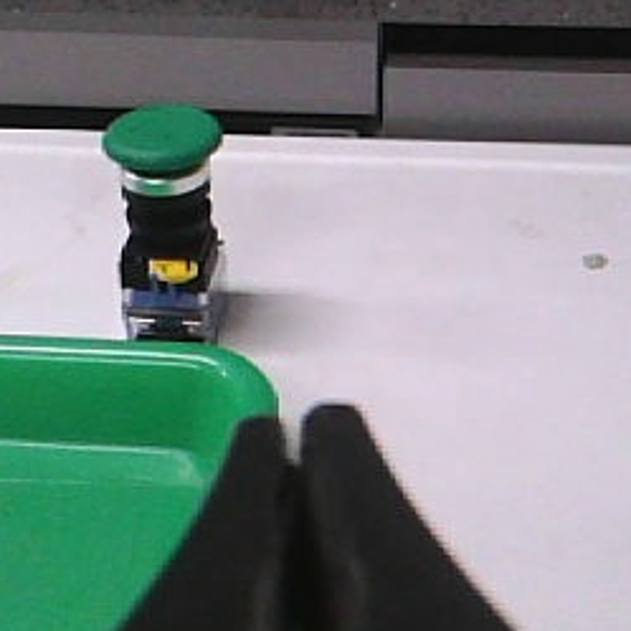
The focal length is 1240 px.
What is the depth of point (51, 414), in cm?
37.9
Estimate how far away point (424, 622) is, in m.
0.077
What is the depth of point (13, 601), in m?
0.327
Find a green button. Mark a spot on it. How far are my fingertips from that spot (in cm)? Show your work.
Where the fingertips would meet: at (318, 508), depth ≈ 11.7 cm
Green button: at (160, 143), depth ≈ 38.9 cm
Ahead = object depth − fingertip depth = 38.9 − 11.7 = 27.2 cm
Right of the fingertips ≈ -4.2 cm
Down from the fingertips ≈ -3.9 cm
Straight-line distance = √(ahead² + right² + down²) = √(27.2² + (-4.2)² + (-3.9)²) = 27.8 cm
